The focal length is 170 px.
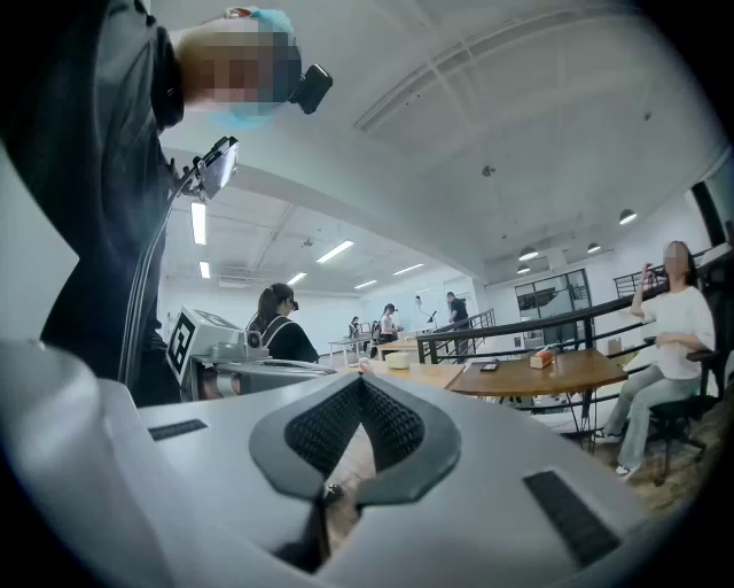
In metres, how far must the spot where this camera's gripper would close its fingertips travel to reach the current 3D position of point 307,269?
6.935

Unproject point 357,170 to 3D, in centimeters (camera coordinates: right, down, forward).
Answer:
(-7.1, -124.1, 160.0)

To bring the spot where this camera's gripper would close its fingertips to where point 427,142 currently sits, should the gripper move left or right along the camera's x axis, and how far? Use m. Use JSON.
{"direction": "right", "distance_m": 0.957}

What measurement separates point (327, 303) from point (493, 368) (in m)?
6.850

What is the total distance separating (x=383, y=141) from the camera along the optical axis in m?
2.039

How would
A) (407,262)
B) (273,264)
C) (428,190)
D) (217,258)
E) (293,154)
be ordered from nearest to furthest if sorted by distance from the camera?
(293,154) → (428,190) → (217,258) → (273,264) → (407,262)

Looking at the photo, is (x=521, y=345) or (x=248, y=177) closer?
(x=248, y=177)

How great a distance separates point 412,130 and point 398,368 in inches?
119.54

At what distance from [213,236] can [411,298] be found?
670.2cm

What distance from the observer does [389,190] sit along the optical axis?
77.12 inches

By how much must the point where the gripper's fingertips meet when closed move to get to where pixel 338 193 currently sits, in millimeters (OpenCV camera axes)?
(-204, -859, 1231)

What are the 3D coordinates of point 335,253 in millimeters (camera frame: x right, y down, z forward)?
(-654, -837, 3882)

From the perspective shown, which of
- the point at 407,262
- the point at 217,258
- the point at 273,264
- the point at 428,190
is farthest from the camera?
the point at 407,262

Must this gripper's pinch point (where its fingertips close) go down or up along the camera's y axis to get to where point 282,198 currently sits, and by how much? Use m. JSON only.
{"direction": "up", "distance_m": 0.754}

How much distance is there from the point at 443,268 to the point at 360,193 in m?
5.723

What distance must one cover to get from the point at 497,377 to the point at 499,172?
3763 millimetres

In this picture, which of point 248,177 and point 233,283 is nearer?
point 248,177

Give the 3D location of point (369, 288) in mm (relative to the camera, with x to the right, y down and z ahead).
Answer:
(251, -49, 7640)

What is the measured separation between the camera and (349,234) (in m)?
4.706

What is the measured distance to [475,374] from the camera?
1086 millimetres

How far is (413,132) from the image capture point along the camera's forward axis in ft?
6.255

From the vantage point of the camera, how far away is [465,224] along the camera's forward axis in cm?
418.4

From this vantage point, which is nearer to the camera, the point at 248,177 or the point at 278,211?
the point at 248,177

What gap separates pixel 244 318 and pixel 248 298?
75.3cm

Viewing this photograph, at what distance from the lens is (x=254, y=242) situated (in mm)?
4036

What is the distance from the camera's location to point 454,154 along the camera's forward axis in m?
2.246

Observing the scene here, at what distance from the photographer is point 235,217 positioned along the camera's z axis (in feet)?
9.692
